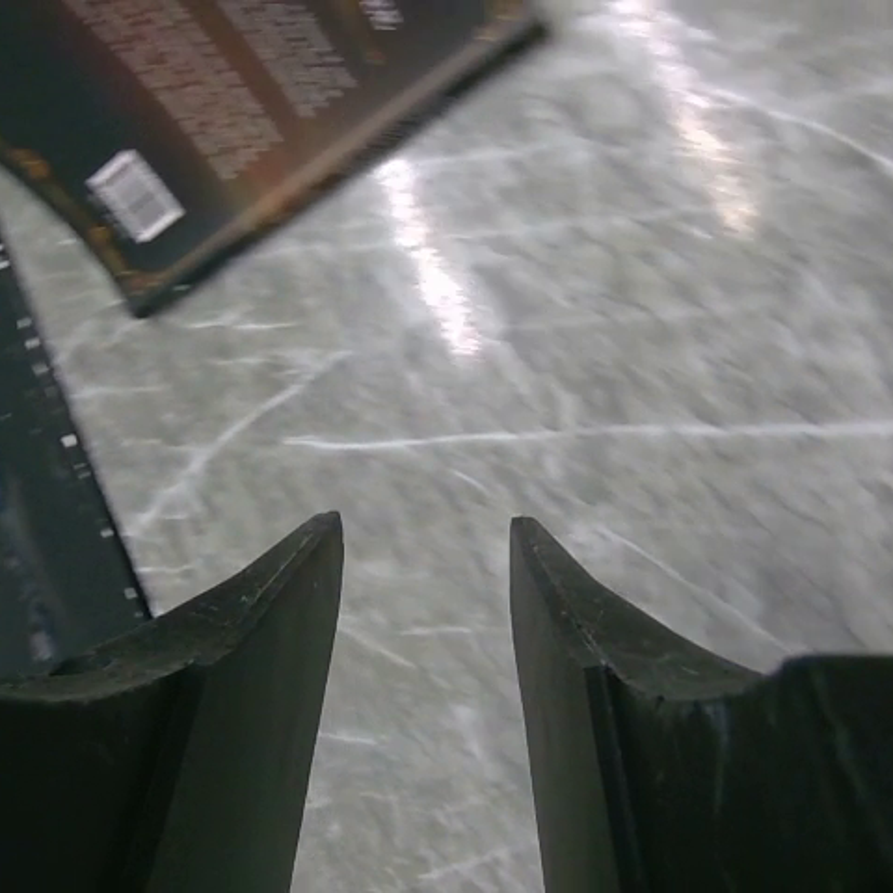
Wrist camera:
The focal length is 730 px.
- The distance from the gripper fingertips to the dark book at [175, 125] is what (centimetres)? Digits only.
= 24.3
